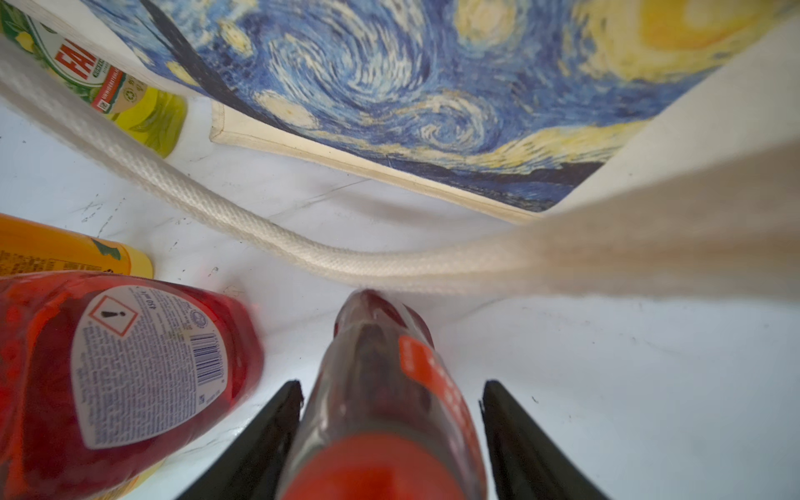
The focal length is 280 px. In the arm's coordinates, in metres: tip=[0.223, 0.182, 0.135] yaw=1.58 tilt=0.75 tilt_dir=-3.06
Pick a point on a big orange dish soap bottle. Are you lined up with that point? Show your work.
Big orange dish soap bottle: at (131, 358)
Spot straight below the gripper: (392, 399)
Error right in the image ≈ -0.121 m
Error up in the image ≈ 0.008 m
Image right, in the arm's axes = (cos(yaw), sin(yaw)) = (cos(1.58), sin(1.58)) = (-0.009, 1.000)
Image up, in the arm's axes = (-sin(yaw), cos(yaw)) = (-1.000, -0.009)
Move = error right * image right + error up * image up = -0.121 * (-0.009, 1.000) + 0.008 * (-1.000, -0.009) = (-0.007, -0.121) m
Goal = tip + move = (0.223, 0.182) + (-0.007, -0.121) = (0.216, 0.061) m
Distance to move = sqrt((-0.007)^2 + (-0.121)^2) = 0.121 m
Lined up (within 0.02 m)? 0.121 >= 0.02, so no
